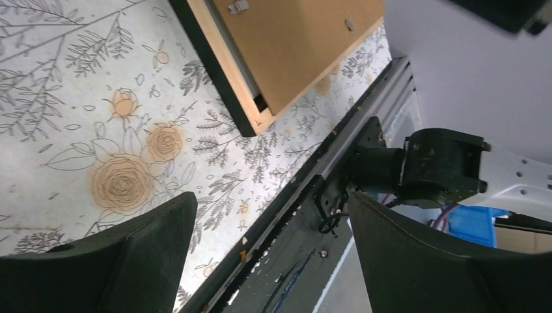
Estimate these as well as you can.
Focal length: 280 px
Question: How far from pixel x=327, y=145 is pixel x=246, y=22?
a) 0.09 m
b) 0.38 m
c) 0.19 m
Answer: c) 0.19 m

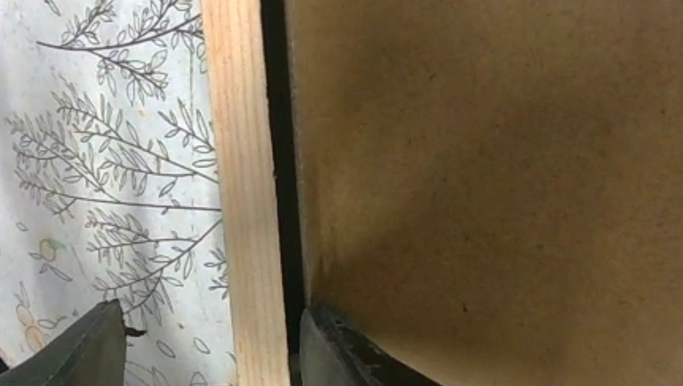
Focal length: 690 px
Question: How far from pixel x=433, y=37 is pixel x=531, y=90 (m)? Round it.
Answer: 0.02 m.

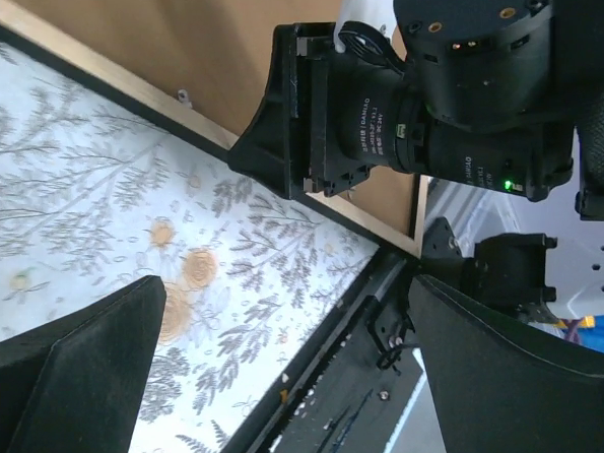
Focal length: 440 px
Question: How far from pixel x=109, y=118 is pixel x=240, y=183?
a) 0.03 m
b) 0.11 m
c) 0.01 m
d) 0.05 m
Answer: b) 0.11 m

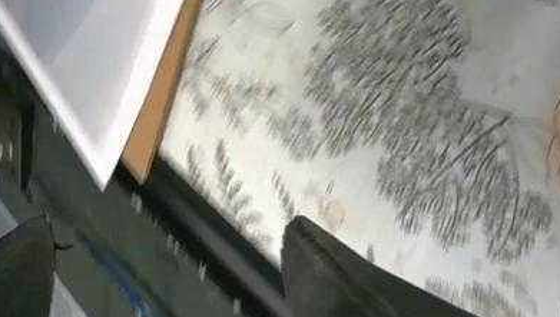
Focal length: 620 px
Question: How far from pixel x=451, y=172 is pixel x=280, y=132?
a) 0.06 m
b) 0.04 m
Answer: a) 0.06 m

